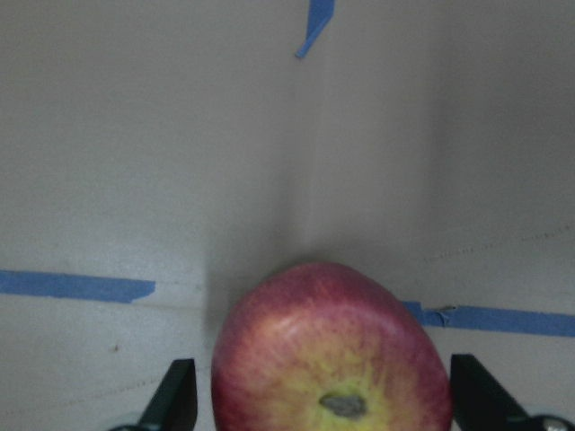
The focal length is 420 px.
<question>Is it point (75, 297) or point (367, 373) that's farther from the camera? Use a full sentence.</question>
<answer>Ranking point (75, 297) and point (367, 373) by depth, the farther comes out as point (75, 297).</answer>
<question>distance from camera to point (350, 118)? Use a full sentence.</question>
<answer>The picture puts point (350, 118) at a depth of 17.0 centimetres.</answer>
<question>Is point (531, 266) less than 40 centimetres from the camera?</question>
<answer>Yep</answer>
<question>In the actual world, point (75, 297) is how far from point (531, 266)? Use a full sentence.</question>
<answer>The real-world distance between point (75, 297) and point (531, 266) is approximately 19.1 centimetres.</answer>
<question>Given 30 centimetres, is point (212, 230) nearer the camera than that?</question>
<answer>Yep</answer>
<question>Point (131, 305) is less than 40 centimetres from camera, true?</question>
<answer>Yep</answer>
